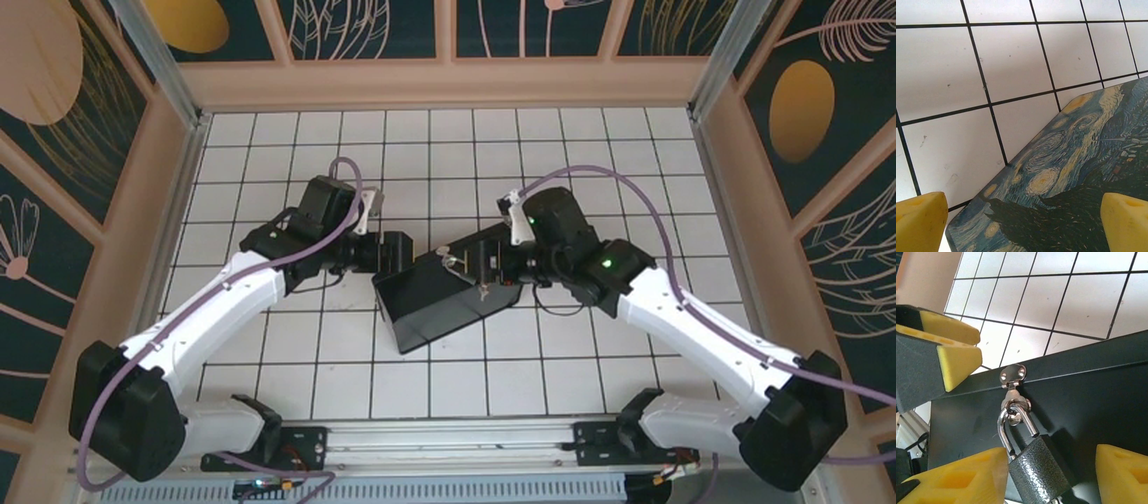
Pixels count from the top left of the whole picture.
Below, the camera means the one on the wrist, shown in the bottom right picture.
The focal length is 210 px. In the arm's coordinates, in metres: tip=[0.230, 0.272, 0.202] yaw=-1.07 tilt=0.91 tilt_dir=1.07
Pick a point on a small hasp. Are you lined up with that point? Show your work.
Small hasp: at (1013, 375)
Where the gripper would land, going straight down: (1062, 454)
Offset right in the image: about -0.034 m
Offset up in the image: about 0.047 m
Image right, in the arm's axes = (cos(yaw), sin(yaw)) = (cos(-1.07), sin(-1.07)) = (0.480, -0.877)
Image up, in the arm's axes = (-sin(yaw), cos(yaw)) = (0.877, 0.480)
Move = offset right * image right + offset up * image up = -0.034 * (0.480, -0.877) + 0.047 * (0.877, 0.480) = (0.025, 0.052) m
Goal = tip + move = (0.230, 0.272) + (0.025, 0.052) = (0.255, 0.324) m
Length of the move = sqrt(0.025^2 + 0.052^2) = 0.058 m
Lined up (within 0.02 m)? 0.058 >= 0.02, so no
